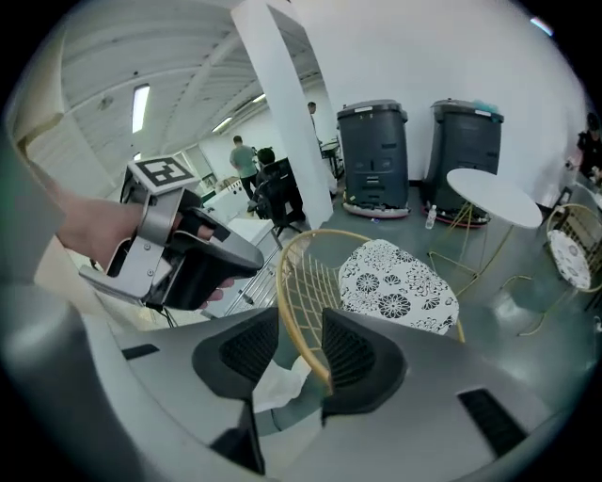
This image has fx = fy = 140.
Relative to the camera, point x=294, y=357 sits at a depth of 68.4 cm.
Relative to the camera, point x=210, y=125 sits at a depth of 389.4 cm.
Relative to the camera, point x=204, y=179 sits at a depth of 513.8 cm.
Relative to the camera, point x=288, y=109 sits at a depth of 89.1 cm.
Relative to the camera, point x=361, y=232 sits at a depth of 128.6 cm.
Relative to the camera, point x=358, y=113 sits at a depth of 82.2 cm.
